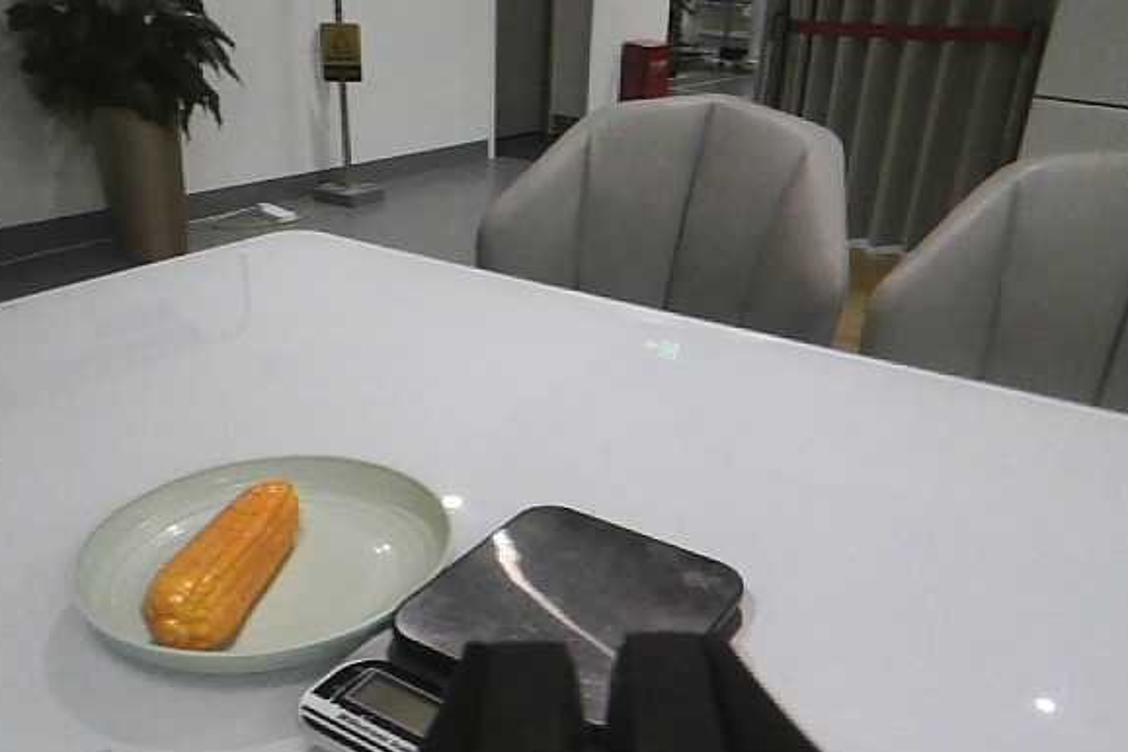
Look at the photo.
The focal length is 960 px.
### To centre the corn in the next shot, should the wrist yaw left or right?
Left

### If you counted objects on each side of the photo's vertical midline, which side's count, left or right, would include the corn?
Left

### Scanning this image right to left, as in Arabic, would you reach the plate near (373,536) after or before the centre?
After

